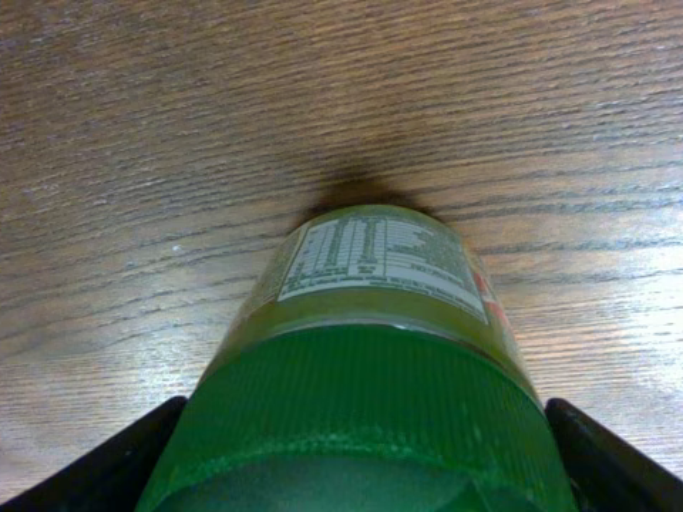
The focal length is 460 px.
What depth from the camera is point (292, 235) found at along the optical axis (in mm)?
125

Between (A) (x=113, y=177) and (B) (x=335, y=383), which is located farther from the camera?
(A) (x=113, y=177)

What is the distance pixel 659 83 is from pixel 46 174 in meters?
0.163

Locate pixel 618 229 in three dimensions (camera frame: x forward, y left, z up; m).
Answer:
(0.122, -0.075, 0.007)

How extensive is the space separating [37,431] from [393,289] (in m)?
0.166

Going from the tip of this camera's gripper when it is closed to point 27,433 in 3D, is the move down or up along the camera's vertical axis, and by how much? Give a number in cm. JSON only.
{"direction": "down", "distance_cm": 3.2}

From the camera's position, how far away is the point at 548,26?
0.104 metres

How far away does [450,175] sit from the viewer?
12.1cm

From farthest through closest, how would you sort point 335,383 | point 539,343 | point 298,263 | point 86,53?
point 539,343 → point 86,53 → point 298,263 → point 335,383

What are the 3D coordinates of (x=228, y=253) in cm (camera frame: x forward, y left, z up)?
(13.8, 3.3, 0.1)

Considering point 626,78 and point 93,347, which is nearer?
point 626,78

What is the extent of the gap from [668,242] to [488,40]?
0.074m

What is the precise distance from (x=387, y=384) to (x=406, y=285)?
24mm

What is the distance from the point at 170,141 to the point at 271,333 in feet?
0.238

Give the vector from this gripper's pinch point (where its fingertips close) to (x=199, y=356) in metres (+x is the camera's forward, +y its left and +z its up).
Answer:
(0.060, 0.051, 0.001)

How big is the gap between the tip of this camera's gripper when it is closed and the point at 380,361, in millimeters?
32

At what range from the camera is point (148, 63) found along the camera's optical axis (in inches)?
4.66

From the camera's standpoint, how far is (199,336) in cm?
15.1

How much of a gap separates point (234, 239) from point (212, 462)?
82 mm

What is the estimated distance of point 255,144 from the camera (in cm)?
12.4

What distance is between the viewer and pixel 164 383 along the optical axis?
161 mm

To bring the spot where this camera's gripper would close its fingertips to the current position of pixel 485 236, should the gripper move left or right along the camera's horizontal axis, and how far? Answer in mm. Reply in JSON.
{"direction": "right", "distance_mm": 36}

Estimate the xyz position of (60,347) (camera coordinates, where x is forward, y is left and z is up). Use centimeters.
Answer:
(15.9, 9.5, -3.1)

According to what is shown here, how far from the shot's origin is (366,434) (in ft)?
0.192

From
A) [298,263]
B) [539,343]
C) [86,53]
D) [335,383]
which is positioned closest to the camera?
[335,383]

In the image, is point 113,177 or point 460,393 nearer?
point 460,393

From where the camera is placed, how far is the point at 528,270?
13.0 centimetres
